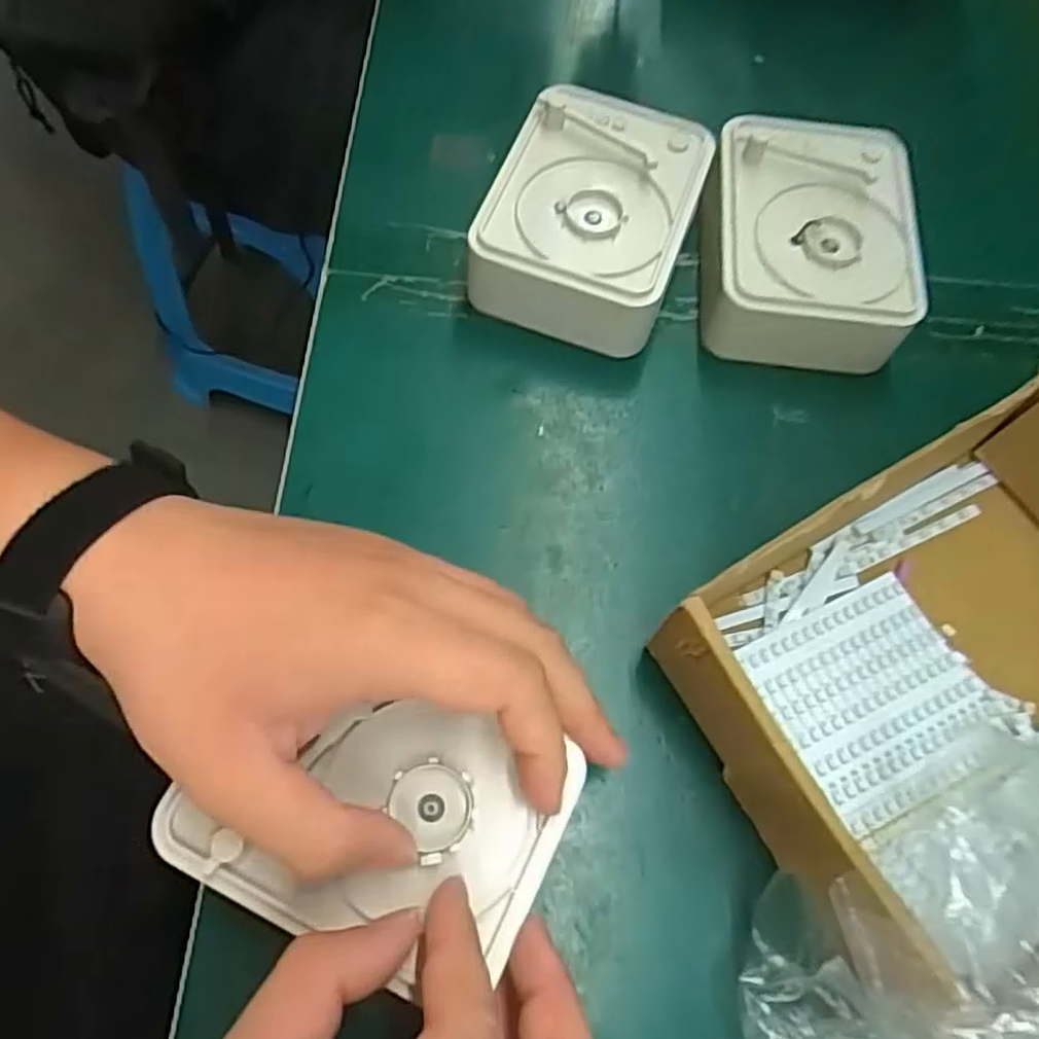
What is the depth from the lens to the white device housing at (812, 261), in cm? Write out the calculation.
Edge pixels: (812, 121), (812, 370)
Real size parallel to the image plane ≈ 13.0 cm
Size in the image = 370 - 121 = 249 px
Focal length ≈ 770 px
Distance = focal length · real size / size in the image = 770 · 13.0 / 249 = 40.2 cm
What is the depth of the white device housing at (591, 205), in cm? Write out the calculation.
Edge pixels: (622, 100), (542, 335)
Real size parallel to the image plane ≈ 12.9 cm
Size in the image = √((622 - 542)² + (335 - 100)²) = 248 px
Distance = focal length · real size / size in the image = 770 · 12.9 / 248 = 40.1 cm
